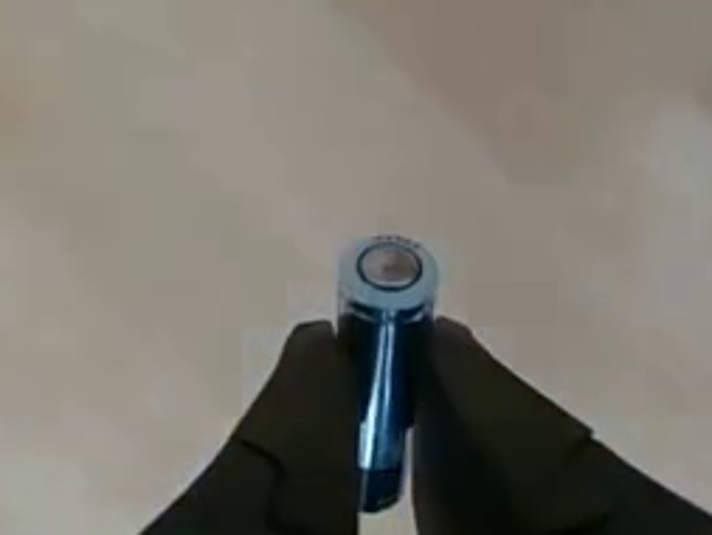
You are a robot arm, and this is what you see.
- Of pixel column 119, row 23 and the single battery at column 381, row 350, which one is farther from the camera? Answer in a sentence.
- Pixel column 119, row 23 is more distant.
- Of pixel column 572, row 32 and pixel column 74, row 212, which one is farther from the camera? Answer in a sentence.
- Pixel column 74, row 212 is more distant.
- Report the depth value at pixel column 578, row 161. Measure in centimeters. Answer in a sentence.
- Pixel column 578, row 161 sits about 17.3 cm away.
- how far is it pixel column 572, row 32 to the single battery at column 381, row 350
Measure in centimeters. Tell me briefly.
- ~9.0 cm
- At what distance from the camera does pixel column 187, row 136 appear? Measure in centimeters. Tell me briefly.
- 18.1 cm from the camera.
